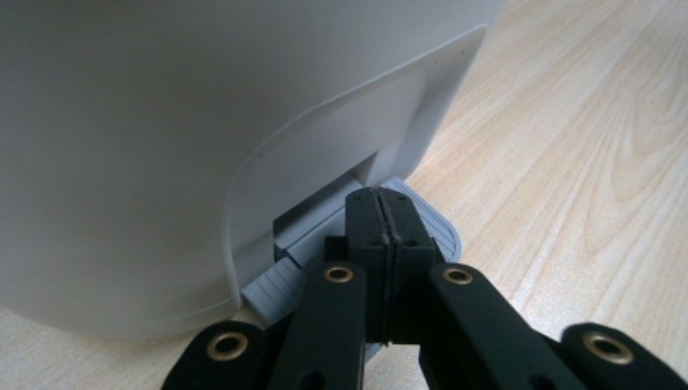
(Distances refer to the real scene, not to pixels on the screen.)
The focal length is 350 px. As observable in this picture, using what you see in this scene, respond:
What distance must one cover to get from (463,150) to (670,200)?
0.327 ft

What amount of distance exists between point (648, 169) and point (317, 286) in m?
0.193

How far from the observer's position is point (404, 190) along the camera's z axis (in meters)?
0.126

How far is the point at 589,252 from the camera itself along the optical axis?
0.140 meters

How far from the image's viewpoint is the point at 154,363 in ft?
0.318

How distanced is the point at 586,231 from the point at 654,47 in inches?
8.34

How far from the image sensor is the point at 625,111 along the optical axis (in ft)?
0.666

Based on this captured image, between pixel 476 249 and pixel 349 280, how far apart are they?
0.083 m

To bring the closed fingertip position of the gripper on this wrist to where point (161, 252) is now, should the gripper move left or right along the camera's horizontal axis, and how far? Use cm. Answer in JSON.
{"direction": "left", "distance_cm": 4.0}

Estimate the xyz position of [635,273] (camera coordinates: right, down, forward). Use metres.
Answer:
(0.114, 0.031, 0.136)

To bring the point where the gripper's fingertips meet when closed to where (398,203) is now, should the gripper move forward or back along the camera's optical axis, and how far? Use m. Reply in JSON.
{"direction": "back", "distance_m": 0.019}

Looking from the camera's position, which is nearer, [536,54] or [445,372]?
[445,372]

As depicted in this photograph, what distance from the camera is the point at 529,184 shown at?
15.7 centimetres

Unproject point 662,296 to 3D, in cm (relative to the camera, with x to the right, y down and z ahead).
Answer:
(12.0, 3.8, 13.2)

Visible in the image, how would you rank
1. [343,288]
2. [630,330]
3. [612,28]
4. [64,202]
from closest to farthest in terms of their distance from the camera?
[64,202] → [343,288] → [630,330] → [612,28]

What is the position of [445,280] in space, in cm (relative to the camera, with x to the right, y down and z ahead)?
(1.9, 1.6, 6.6)

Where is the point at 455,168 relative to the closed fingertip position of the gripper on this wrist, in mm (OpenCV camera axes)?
(40, -20, 44)

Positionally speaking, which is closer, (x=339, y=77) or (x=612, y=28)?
(x=339, y=77)

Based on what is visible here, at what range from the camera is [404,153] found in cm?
11.7

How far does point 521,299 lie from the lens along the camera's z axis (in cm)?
12.3

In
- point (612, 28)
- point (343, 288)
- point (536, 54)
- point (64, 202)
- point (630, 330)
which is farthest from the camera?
point (612, 28)

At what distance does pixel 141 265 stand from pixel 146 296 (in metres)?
0.013

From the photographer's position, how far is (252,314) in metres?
0.090

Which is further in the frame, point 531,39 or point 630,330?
point 531,39

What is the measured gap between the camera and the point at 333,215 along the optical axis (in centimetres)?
10.7

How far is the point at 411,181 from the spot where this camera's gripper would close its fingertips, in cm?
4.3

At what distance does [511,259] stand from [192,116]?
127 millimetres
